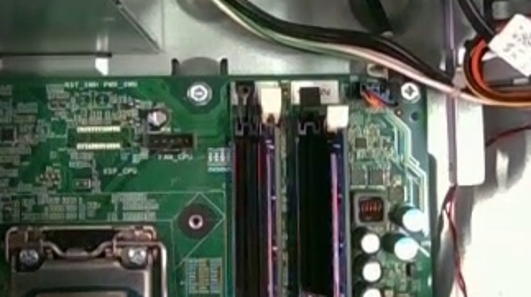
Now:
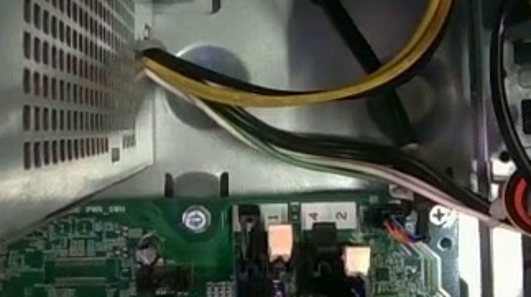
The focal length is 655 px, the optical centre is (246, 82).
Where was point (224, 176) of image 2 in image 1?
[223, 61]
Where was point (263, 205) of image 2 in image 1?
[258, 82]
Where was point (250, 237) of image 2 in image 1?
[246, 108]
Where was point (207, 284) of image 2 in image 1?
[209, 150]
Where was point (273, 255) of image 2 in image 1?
[265, 114]
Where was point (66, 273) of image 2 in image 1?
[86, 139]
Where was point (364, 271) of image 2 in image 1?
[343, 127]
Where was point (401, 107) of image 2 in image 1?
[379, 2]
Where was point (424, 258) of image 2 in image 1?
[397, 130]
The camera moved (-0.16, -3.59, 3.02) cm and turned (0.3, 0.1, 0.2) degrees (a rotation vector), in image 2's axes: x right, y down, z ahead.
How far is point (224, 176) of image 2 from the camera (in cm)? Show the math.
In image 1: (223, 61)
Lens distortion: small
With the camera's turn undone = (223, 61) rotated by (-0.3, -0.1, -0.2) degrees = (222, 65)
Parallax in y = 65 − 176 = -111 px
Pixels from centre = 65 − 82 = -17 px
Depth = (focal length × move down − pixels from centre × move ahead) ÷ parallax = (655 × (-3.59) − (-17) × 3.02) ÷ (-111) = (-2351.45 − (-51.34)) ÷ (-111) = -2300.11 ÷ (-111) = 20.7 cm
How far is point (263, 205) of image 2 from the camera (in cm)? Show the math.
In image 1: (258, 82)
Lens distortion: small
With the camera's turn undone = (258, 82) rotated by (-0.3, -0.1, -0.2) degrees = (257, 85)
Parallax in y = 85 − 205 = -120 px
Pixels from centre = 85 − 82 = 3 px
Depth = (focal length × move down − pixels from centre × move ahead) ÷ parallax = (655 × (-3.59) − 3 × 3.02) ÷ (-120) = (-2351.45 − 9.06) ÷ (-120) = -2360.51 ÷ (-120) = 19.7 cm
